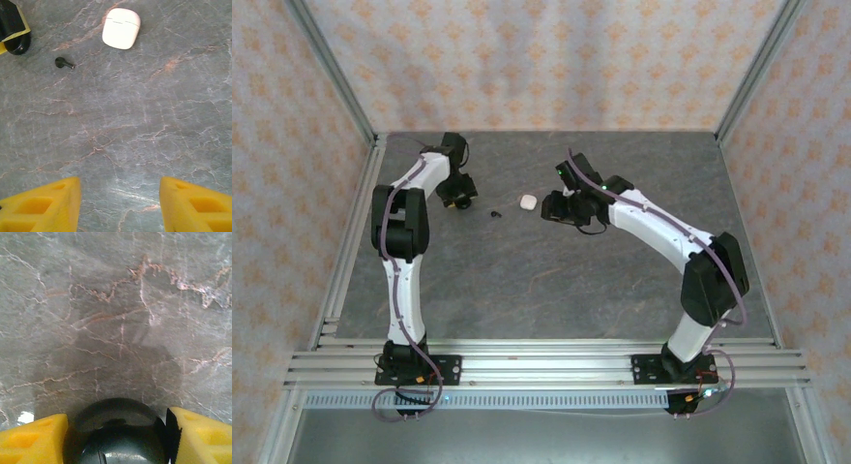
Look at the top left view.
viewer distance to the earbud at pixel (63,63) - 28 cm
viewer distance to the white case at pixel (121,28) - 22 cm
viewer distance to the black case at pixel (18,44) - 31 cm
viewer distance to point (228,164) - 20 cm
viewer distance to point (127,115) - 25 cm
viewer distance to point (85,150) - 28 cm
